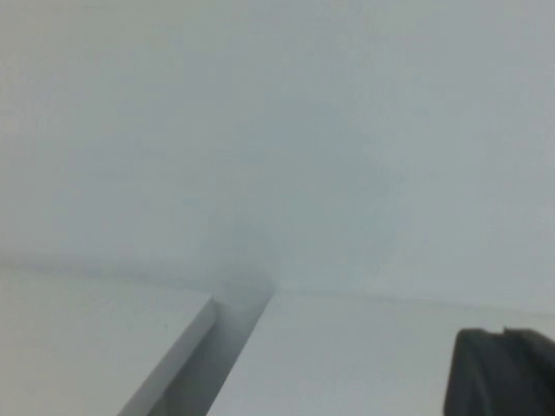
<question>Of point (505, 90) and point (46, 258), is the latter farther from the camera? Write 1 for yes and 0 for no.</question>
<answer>1</answer>
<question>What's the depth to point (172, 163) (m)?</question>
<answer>0.642 m.</answer>
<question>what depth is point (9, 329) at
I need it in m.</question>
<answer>0.590 m.</answer>
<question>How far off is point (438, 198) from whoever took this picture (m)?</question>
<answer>0.578 m.</answer>
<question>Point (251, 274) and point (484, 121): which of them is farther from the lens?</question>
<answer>Point (251, 274).</answer>
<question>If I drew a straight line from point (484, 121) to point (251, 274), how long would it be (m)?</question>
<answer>0.275 m.</answer>
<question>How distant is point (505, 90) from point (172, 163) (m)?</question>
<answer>0.323 m.</answer>
